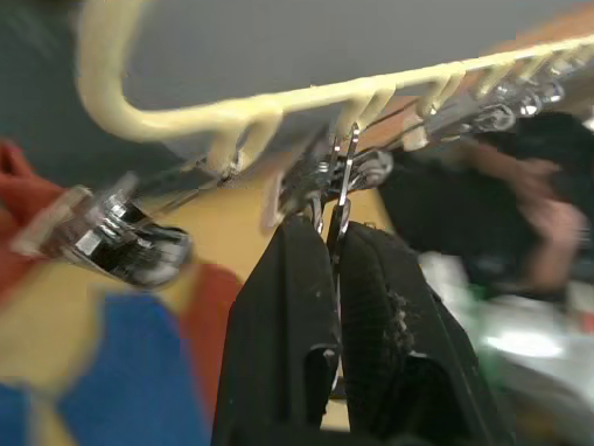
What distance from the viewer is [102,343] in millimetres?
302

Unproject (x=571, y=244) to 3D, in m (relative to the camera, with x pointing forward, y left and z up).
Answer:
(0.902, -0.539, -0.042)

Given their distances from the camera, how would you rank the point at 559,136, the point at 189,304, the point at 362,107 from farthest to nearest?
1. the point at 559,136
2. the point at 189,304
3. the point at 362,107

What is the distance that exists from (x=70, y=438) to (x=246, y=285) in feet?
0.846

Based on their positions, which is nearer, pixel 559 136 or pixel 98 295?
pixel 98 295

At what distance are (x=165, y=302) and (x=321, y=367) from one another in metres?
0.309

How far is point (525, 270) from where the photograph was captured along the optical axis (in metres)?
0.909

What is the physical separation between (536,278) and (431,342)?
953 mm

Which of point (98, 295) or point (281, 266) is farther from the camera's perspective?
point (98, 295)

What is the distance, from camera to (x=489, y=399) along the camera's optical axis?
0.208 feet

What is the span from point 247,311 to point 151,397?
0.899 feet

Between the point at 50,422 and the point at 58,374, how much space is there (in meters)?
0.027

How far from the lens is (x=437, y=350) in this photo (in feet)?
0.211

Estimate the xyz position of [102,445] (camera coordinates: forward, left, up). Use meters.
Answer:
(0.277, 0.118, -0.134)

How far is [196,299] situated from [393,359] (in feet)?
1.053

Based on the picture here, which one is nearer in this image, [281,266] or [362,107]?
[281,266]

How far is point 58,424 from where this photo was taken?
0.878 feet

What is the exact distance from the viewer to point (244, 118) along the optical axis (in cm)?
9.2

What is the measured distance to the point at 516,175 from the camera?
35.85 inches

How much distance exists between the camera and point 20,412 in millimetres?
248

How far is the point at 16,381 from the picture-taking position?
259 mm

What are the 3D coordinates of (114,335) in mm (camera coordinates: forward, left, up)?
(308, 123, -76)

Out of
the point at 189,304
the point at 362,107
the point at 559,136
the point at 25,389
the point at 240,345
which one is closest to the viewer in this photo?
the point at 240,345
